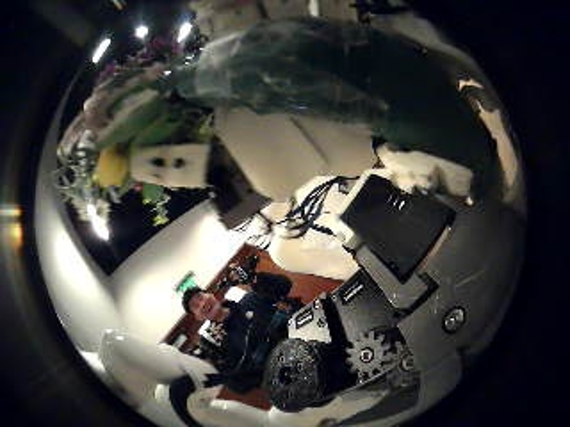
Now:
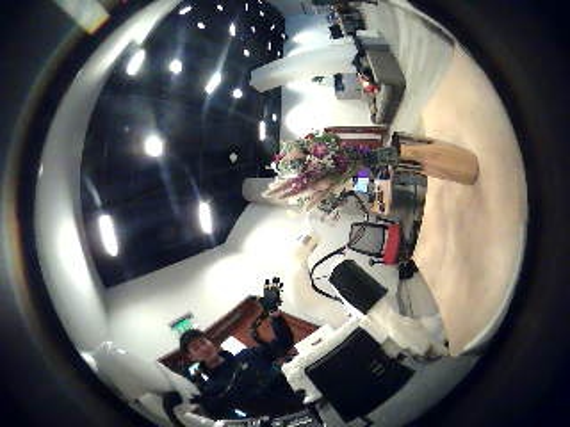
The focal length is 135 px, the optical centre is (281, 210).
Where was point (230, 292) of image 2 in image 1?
[227, 241]
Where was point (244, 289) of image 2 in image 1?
[241, 233]
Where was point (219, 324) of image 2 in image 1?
[220, 276]
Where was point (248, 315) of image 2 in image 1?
[247, 260]
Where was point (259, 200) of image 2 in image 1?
hidden
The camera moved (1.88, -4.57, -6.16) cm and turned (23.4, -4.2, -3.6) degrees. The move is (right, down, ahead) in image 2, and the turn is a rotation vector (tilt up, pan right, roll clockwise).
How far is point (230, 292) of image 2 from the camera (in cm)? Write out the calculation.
Match in image 1: (227, 241)
Lens distortion: too large to triangulate
Depth ≈ 168.8 cm
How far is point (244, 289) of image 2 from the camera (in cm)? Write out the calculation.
Match in image 1: (241, 233)
Lens distortion: too large to triangulate
Depth ≈ 179.4 cm
